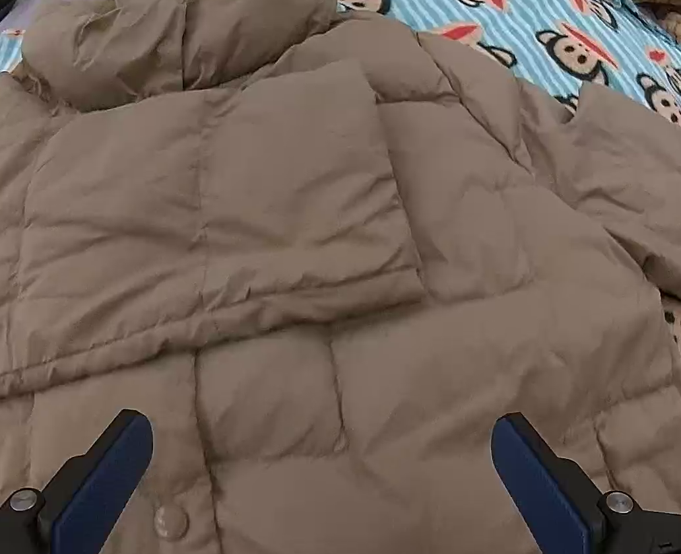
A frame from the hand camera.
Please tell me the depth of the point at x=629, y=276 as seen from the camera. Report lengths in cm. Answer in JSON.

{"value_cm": 17.8}

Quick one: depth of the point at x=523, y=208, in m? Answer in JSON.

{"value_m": 0.193}

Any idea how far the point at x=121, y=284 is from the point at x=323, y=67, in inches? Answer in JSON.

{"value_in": 6.1}

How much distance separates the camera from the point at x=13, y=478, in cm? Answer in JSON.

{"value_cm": 12.2}

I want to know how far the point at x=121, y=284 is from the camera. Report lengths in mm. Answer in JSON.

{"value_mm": 155}

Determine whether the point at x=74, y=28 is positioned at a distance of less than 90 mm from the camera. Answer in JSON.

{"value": false}

